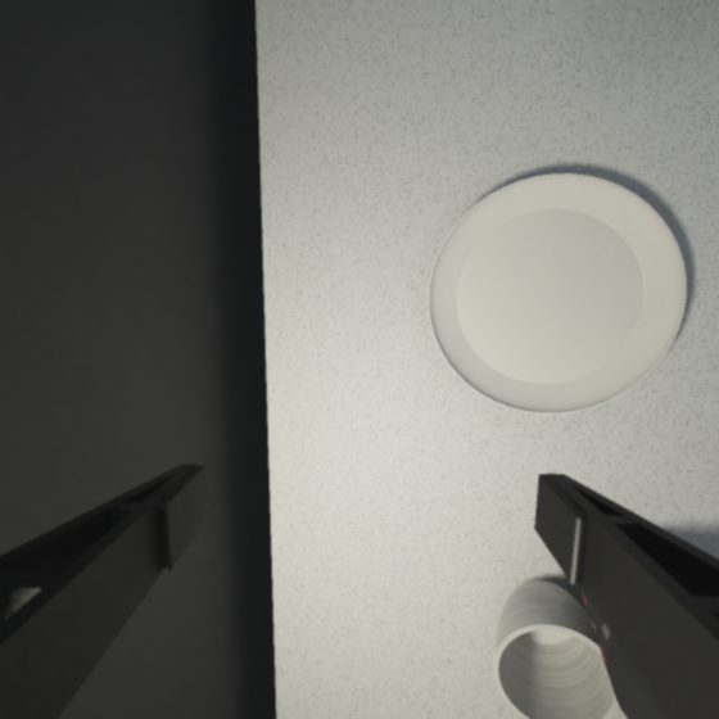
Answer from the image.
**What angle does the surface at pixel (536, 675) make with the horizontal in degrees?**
80

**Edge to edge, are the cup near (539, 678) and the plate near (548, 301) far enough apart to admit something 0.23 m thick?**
No

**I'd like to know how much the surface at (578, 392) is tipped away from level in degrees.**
27

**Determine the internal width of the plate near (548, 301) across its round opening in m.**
0.20

